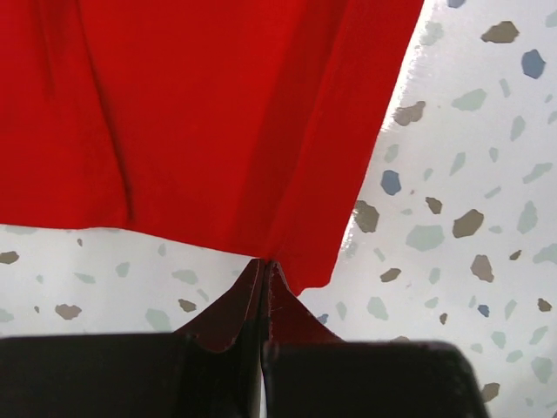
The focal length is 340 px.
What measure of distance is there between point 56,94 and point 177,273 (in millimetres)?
123

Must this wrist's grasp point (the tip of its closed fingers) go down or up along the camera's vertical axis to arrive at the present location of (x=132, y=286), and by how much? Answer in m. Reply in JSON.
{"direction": "down", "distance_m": 0.024}

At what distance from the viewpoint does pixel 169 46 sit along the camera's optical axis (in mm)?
181

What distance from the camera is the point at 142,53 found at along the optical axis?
0.596 ft

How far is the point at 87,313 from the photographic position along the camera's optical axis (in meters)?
0.227

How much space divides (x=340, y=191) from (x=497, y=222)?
103mm

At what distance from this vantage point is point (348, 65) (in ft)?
0.620

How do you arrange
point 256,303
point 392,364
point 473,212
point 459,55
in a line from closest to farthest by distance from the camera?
point 392,364, point 256,303, point 459,55, point 473,212

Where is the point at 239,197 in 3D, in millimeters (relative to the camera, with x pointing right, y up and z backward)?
(-27, 9, -207)

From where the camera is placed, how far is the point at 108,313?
0.747 feet

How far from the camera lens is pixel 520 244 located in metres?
0.218

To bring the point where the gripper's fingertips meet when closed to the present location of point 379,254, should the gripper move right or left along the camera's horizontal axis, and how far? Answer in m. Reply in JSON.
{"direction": "right", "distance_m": 0.069}

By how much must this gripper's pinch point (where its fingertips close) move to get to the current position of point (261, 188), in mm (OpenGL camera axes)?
(-6, 38, -58)

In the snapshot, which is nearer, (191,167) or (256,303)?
(256,303)

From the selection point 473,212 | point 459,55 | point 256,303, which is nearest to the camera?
point 256,303

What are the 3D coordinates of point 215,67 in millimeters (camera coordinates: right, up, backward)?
(-38, 79, -185)

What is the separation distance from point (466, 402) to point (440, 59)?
20.0 cm

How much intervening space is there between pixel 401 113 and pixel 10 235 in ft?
0.826

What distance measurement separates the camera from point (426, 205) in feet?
0.688

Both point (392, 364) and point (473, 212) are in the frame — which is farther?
point (473, 212)

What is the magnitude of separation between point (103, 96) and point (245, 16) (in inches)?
3.54

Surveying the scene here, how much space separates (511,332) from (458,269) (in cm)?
6.6

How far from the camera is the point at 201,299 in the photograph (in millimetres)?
226

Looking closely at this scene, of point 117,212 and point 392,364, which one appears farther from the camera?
point 117,212

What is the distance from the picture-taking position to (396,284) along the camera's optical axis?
224 mm

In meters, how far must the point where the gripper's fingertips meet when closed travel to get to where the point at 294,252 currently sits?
0.068

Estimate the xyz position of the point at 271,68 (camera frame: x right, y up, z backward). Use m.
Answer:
(-0.007, 0.079, -0.187)
